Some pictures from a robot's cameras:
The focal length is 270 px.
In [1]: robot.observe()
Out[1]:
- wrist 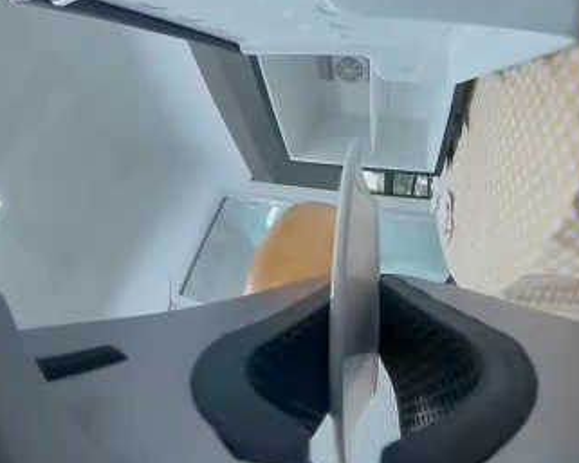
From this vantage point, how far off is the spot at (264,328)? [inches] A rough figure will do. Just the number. 3
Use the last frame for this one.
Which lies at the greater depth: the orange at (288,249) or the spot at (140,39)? spot at (140,39)
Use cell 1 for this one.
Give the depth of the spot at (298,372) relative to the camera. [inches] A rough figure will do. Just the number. 3
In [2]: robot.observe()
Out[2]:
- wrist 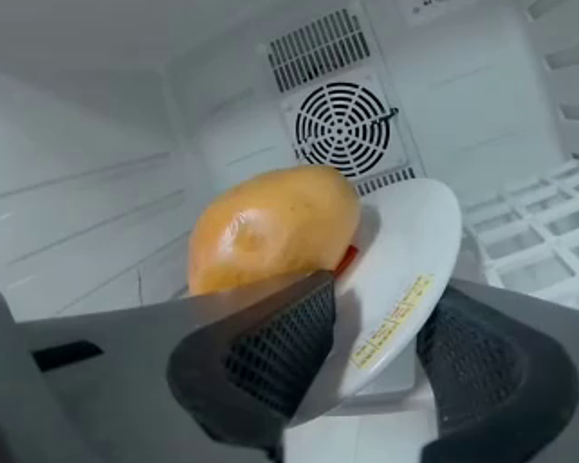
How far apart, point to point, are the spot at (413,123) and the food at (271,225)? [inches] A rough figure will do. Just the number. 6
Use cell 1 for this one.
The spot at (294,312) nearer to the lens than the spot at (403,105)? yes
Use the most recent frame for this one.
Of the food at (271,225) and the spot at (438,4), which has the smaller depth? food at (271,225)
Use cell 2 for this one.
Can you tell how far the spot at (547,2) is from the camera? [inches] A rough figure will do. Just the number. 3
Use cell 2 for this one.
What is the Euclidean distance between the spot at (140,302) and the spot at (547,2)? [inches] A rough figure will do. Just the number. 15
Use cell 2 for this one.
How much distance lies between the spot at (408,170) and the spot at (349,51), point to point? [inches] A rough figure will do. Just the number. 5
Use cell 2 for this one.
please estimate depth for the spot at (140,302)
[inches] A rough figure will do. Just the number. 9
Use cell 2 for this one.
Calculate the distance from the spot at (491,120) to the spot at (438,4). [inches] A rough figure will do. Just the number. 4
